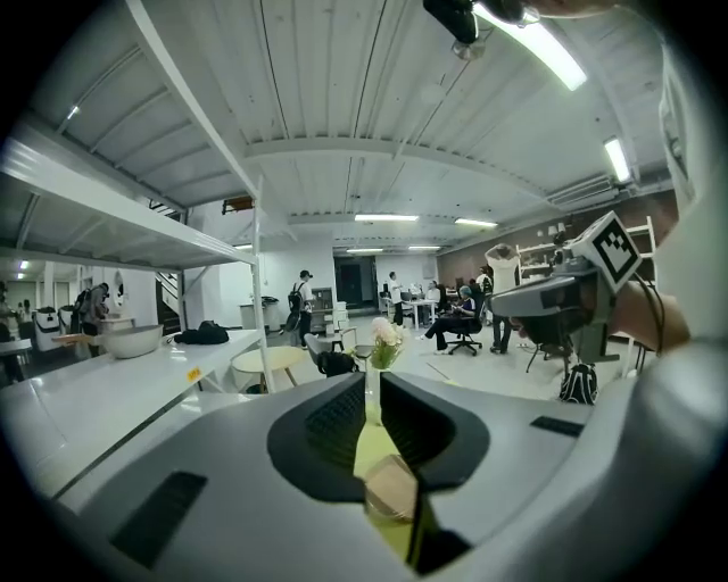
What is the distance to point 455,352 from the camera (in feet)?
8.577

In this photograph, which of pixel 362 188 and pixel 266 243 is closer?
pixel 362 188

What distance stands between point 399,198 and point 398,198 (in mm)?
23

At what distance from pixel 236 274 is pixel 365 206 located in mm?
3863

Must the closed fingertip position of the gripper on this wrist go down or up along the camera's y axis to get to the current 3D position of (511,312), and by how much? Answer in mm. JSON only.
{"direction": "up", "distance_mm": 29}

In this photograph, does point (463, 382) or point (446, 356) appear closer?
point (463, 382)

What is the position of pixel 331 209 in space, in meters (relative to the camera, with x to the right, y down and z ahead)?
(-0.713, -1.693, 3.331)

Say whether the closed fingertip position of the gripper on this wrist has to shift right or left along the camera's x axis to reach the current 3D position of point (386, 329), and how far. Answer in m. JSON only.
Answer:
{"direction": "right", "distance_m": 0.049}

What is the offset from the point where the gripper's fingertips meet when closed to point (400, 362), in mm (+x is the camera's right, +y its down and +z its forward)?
(558, 1098, 2519)

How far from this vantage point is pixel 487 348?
101.55 inches

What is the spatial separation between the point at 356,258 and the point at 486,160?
12.502 ft

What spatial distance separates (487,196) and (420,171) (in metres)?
1.734

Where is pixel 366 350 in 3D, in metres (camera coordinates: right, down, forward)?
(0.012, 0.779, 2.164)

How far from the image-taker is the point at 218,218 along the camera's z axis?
1.036m

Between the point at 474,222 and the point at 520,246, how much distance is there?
171.4 cm

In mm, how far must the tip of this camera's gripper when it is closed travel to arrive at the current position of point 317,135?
2266

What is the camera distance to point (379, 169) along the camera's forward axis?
85.48 inches

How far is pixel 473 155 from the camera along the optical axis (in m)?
1.724

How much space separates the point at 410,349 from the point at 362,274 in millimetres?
2648

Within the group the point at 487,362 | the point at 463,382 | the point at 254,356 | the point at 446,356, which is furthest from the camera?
the point at 446,356

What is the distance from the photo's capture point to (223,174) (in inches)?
24.64

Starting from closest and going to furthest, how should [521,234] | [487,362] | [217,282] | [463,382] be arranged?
[217,282]
[463,382]
[487,362]
[521,234]

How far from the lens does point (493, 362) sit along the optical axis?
2.093 metres

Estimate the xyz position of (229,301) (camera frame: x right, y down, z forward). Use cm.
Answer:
(-375.9, 29.6, 399.4)

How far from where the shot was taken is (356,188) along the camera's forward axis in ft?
8.628

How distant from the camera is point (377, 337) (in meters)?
0.483

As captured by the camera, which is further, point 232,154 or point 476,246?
point 476,246
